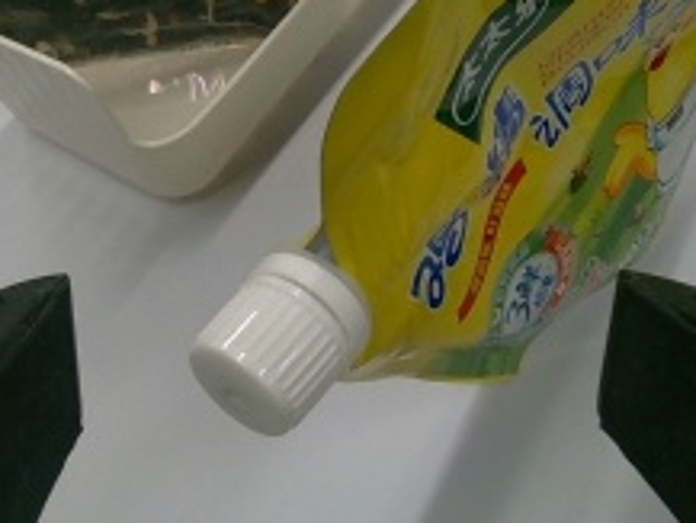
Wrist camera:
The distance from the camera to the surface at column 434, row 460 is 257mm.
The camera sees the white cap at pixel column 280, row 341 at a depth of 98mm.
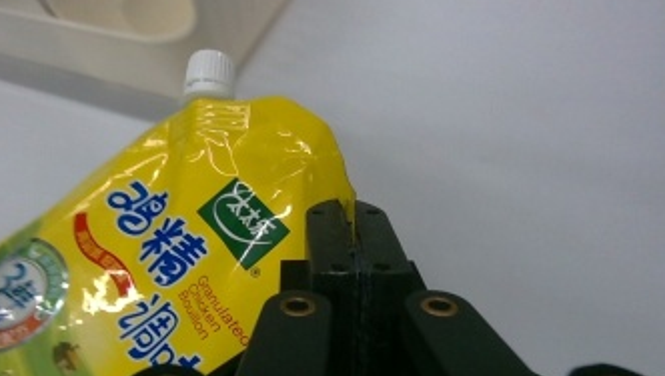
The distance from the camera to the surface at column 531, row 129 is 219mm.
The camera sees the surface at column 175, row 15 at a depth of 290mm.
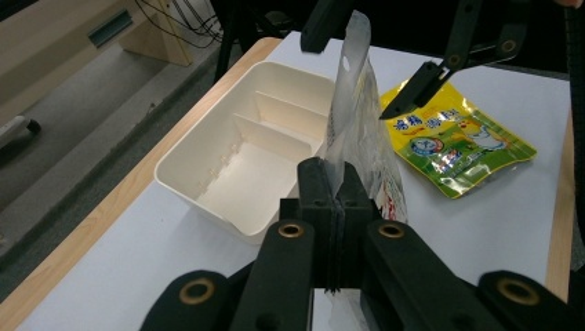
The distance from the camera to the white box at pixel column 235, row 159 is 450mm.
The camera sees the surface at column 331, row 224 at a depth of 80mm.
